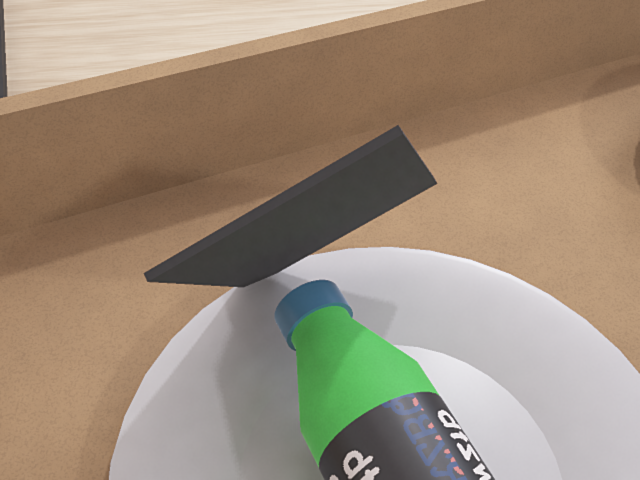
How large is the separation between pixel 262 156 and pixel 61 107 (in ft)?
0.38

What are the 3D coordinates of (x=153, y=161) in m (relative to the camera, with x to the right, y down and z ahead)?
(-0.087, -0.041, 0.381)

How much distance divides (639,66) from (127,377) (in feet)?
1.27

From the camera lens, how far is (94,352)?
0.33m

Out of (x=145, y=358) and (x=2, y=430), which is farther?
(x=145, y=358)

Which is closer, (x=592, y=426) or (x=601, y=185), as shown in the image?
(x=592, y=426)

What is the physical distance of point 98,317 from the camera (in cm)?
34.1

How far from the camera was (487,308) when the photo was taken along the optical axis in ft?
1.10

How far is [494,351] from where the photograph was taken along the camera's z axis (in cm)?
32.7

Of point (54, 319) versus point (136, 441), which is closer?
point (136, 441)

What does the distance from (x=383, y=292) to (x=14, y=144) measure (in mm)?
185

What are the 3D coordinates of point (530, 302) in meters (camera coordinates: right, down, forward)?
(0.097, 0.029, 0.336)

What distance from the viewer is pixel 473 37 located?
420mm

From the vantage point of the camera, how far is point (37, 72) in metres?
0.47

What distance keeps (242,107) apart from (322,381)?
0.18 meters

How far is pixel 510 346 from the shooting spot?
0.33m

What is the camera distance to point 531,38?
1.451ft
